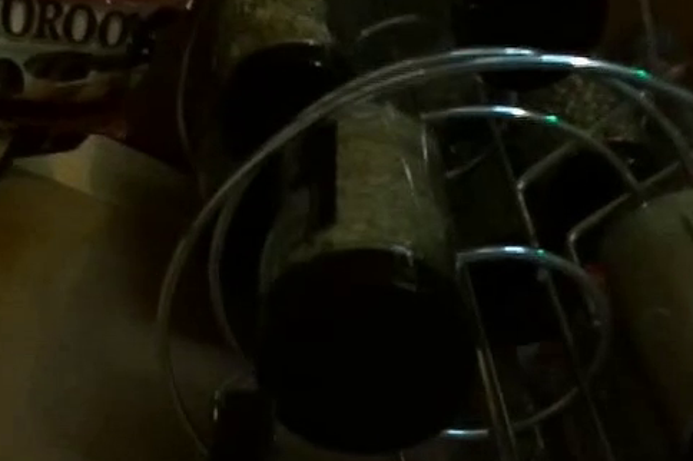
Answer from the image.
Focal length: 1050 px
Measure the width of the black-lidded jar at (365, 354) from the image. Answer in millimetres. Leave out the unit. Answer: 40
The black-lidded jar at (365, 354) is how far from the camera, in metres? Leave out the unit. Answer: 0.213
